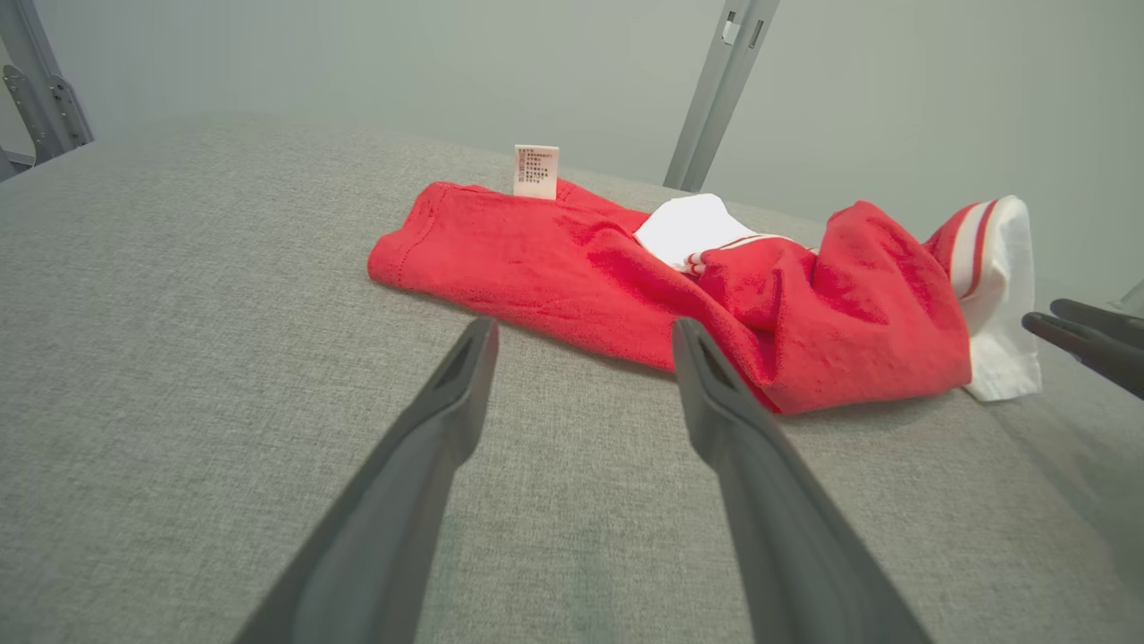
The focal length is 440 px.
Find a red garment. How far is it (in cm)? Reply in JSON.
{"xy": [836, 325], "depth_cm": 18.6}
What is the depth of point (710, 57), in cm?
60.7
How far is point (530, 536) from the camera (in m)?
0.148
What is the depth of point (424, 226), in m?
0.241
